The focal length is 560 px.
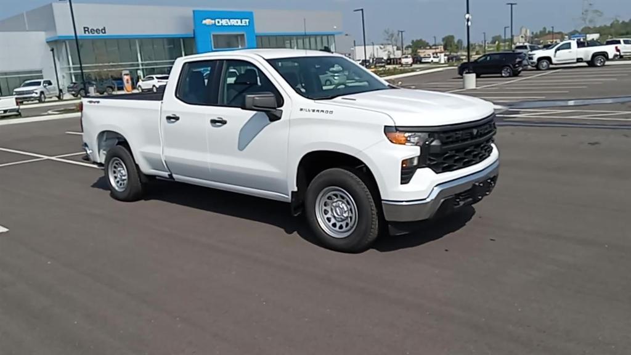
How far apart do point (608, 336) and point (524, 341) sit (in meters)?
0.56

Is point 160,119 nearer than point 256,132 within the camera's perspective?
No

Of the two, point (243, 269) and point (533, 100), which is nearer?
point (243, 269)

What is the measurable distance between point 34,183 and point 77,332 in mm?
6777

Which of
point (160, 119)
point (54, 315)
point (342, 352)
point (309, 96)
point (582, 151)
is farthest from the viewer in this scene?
point (582, 151)

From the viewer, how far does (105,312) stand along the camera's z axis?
14.7ft

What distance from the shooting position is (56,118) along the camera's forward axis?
26703mm

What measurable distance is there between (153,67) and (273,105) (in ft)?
199

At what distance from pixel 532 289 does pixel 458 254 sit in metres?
0.93

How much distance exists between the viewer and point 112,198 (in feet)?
27.6

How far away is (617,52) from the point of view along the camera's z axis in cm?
3947

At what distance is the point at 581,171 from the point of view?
8.39 m

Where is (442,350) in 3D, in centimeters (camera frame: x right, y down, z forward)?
(82, 112, 363)

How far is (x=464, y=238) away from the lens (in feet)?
18.7

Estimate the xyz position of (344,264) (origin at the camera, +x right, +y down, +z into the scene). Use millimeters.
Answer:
(273, 813, 5207)

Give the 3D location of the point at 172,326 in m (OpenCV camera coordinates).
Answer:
(-1.07, 1.11, 4.18)

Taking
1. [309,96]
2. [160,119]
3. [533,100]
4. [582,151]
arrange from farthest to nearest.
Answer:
[533,100], [582,151], [160,119], [309,96]

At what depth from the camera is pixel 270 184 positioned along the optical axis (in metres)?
6.04

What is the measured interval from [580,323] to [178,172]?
16.2ft

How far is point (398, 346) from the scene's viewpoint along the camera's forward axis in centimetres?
372

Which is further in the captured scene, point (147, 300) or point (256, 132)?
point (256, 132)

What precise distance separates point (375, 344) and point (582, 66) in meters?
40.1

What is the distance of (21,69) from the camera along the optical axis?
56.5 metres
